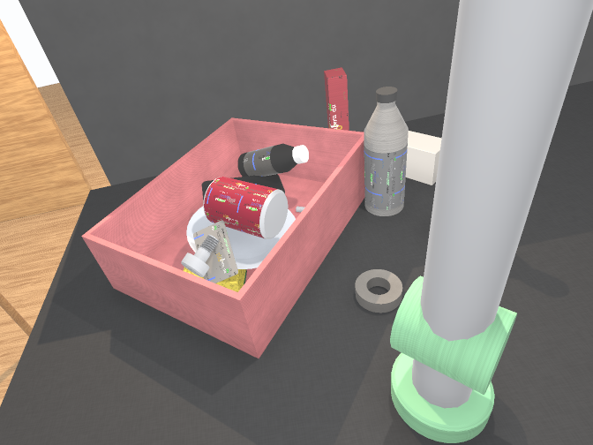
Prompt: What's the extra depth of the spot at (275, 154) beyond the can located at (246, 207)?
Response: approx. 0.130 meters

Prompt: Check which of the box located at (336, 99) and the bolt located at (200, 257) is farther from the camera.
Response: the box

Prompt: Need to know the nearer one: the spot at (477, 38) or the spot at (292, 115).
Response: the spot at (477, 38)

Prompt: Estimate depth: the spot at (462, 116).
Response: approx. 0.237 meters

